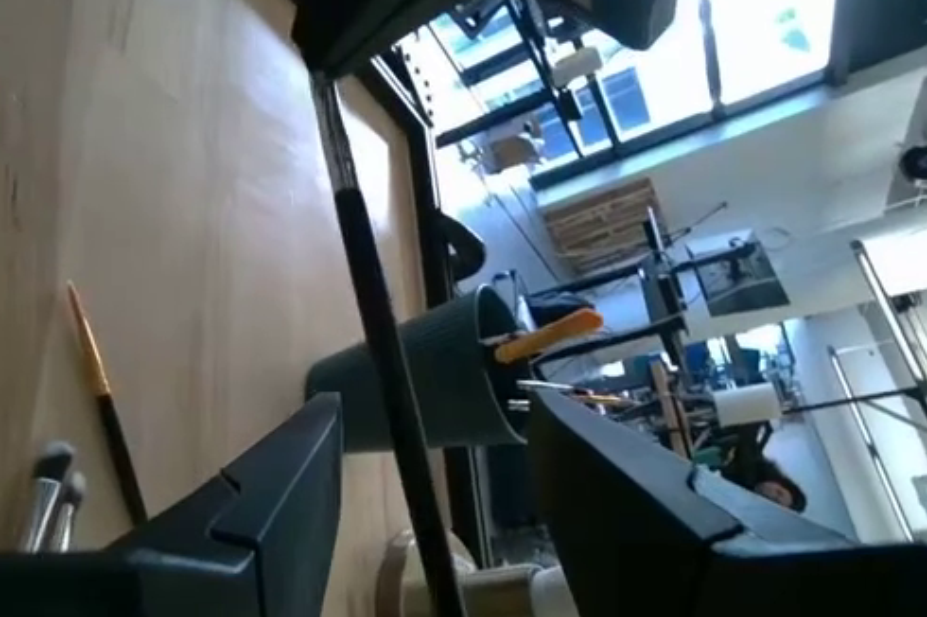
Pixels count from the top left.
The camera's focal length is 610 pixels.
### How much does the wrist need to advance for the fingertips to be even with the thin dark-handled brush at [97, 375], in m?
Approximately 0.101 m.

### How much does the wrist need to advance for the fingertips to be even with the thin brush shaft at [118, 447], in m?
Approximately 0.092 m.

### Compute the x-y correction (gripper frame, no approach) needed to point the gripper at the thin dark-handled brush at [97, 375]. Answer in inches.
Left: 4.6 in, down: 1.8 in.

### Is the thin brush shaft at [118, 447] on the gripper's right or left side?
Left.

